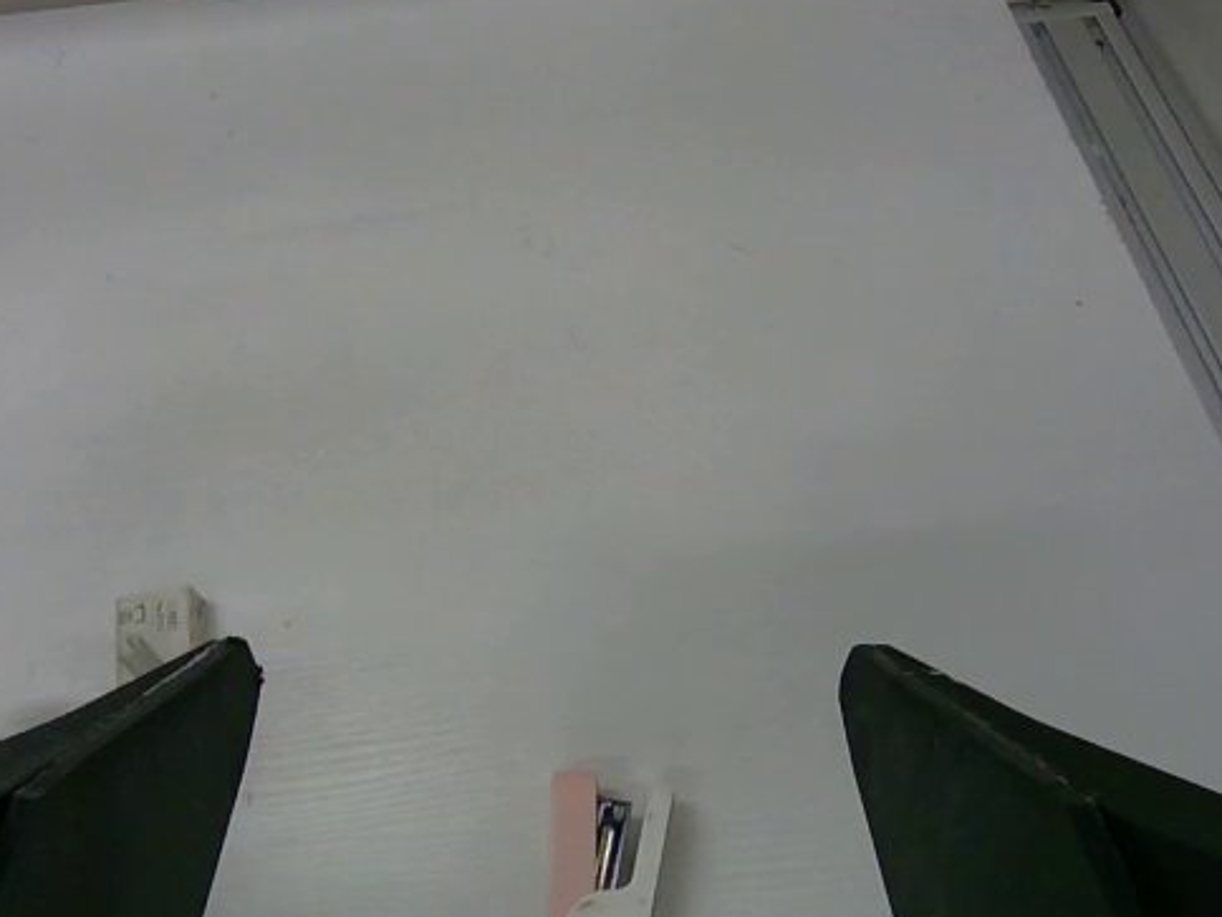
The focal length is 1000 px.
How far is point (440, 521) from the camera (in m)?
0.405
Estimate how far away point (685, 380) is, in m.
0.431
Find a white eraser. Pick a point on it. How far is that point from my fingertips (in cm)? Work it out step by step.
Where the fingertips would meet: at (542, 666), depth ≈ 14.9 cm
White eraser: at (165, 625), depth ≈ 37.9 cm
Forward = object depth - fingertip depth = 37.9 - 14.9 = 23.0 cm
Right of the fingertips ≈ -14.4 cm
Down from the fingertips ≈ 1.7 cm
Total distance = sqrt(forward^2 + right^2 + down^2) = sqrt(23.0^2 + (-14.4)^2 + 1.7^2) = 27.2 cm
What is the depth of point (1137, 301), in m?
0.436
